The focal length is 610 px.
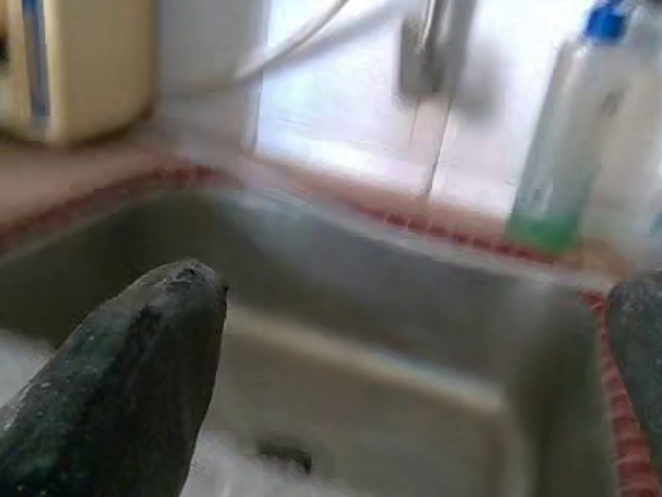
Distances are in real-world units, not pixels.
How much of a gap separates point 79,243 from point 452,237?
30.7 cm

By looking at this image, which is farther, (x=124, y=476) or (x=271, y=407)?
(x=271, y=407)

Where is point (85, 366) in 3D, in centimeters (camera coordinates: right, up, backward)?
(-2.7, -1.3, -6.8)

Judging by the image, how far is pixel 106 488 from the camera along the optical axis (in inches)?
2.47

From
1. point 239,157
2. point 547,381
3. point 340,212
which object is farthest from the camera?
point 239,157

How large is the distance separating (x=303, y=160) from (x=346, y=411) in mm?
260

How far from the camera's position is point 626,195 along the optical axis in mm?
544

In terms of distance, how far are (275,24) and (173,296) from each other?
560 mm

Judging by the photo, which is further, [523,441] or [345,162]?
[345,162]

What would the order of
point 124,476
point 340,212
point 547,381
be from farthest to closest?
1. point 340,212
2. point 547,381
3. point 124,476

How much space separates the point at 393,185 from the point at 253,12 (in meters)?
0.22

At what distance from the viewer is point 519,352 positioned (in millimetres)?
512

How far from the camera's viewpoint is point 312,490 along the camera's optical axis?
0.22m

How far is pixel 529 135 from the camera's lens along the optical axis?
554 millimetres

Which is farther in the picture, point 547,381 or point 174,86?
point 174,86

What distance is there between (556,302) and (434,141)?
0.653 ft

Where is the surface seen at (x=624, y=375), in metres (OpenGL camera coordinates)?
(0.047, -0.020, -0.093)

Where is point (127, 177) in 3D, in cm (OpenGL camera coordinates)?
(-17.7, 6.2, -53.4)

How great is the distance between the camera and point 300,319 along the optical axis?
592mm

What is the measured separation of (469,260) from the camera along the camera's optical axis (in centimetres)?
51.0

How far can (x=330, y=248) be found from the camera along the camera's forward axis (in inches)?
21.78

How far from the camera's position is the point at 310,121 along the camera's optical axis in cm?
61.8

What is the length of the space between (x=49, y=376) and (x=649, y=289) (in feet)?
0.27
